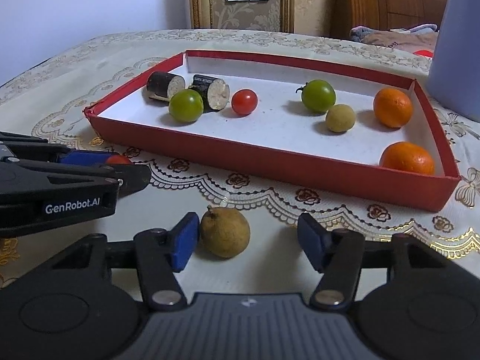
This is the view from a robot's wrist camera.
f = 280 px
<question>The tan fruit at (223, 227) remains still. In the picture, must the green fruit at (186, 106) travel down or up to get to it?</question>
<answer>down</answer>
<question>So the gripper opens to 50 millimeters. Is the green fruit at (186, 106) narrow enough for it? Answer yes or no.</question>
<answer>yes</answer>
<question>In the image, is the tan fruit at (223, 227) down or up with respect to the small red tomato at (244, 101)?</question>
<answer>down</answer>
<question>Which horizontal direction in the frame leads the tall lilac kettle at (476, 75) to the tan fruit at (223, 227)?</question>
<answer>left</answer>
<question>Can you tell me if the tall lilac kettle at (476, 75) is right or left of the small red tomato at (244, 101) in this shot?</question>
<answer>right</answer>
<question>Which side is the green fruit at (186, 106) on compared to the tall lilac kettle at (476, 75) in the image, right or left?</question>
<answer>left</answer>
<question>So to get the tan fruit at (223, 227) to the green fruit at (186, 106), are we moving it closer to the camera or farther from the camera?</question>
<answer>farther</answer>
